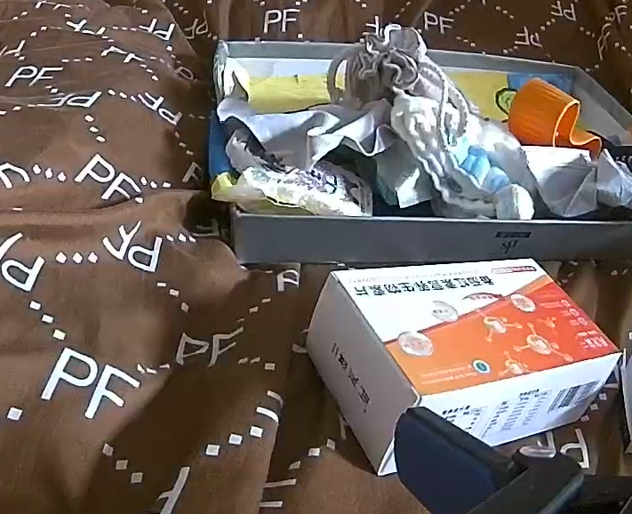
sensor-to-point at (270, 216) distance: 0.360 metres.
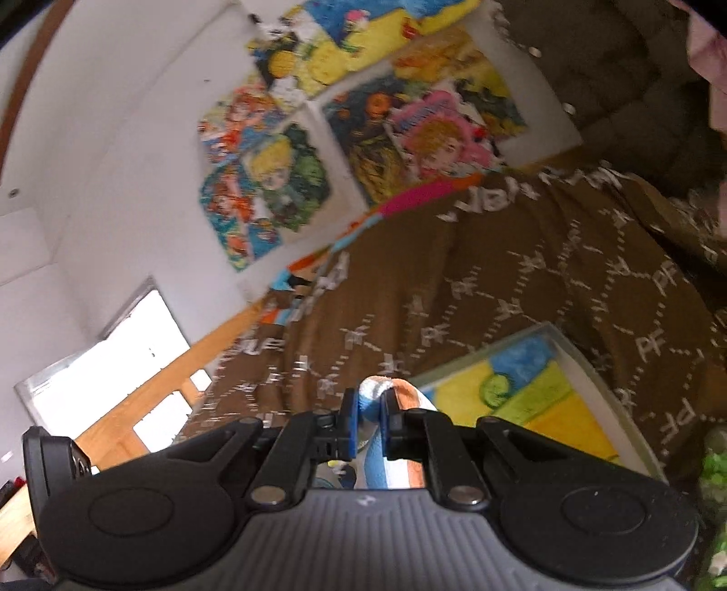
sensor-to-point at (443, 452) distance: 0.070 metres.
